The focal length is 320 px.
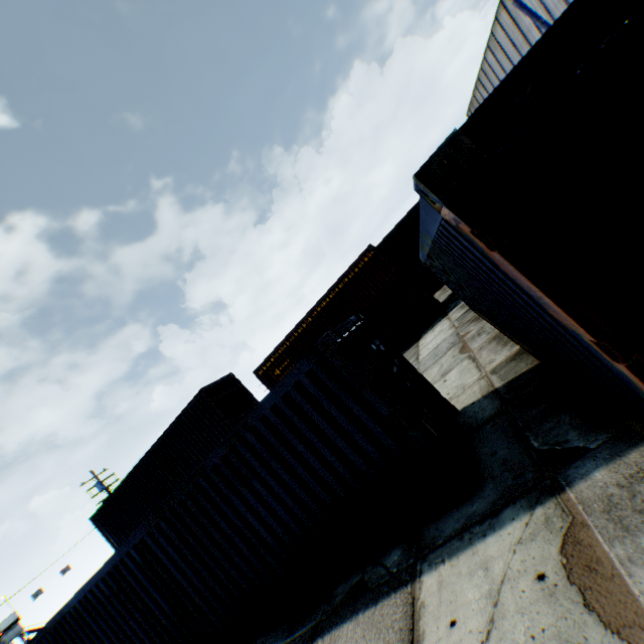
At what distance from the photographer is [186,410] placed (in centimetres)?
1568

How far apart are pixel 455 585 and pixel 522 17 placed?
96.2ft

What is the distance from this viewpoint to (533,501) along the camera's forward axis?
357cm

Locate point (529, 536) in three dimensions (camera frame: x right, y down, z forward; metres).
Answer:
(2.11, 2.18, 3.27)

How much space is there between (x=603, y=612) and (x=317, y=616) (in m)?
4.23

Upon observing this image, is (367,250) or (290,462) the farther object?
(367,250)

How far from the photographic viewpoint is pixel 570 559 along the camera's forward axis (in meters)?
2.80

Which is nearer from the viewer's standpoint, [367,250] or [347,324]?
[347,324]

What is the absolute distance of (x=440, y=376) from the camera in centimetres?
977

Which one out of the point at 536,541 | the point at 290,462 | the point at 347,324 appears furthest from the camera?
the point at 347,324

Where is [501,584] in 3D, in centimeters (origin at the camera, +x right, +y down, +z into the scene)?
(173, 253, 311)

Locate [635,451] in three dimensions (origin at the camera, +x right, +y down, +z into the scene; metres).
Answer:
(3.03, 1.25, 3.11)

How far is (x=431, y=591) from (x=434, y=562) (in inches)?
13.8

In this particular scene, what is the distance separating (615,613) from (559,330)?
2.08 meters

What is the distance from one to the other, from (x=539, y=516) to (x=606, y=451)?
972mm

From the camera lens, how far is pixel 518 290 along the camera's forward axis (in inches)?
82.7

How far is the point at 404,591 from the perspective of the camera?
4023 mm

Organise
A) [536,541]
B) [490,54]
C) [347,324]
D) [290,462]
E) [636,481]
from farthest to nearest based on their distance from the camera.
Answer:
[490,54]
[347,324]
[290,462]
[536,541]
[636,481]

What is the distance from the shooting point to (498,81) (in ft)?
86.1

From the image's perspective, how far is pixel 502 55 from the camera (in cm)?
2395

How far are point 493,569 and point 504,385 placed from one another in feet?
11.8

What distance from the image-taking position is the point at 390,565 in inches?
182
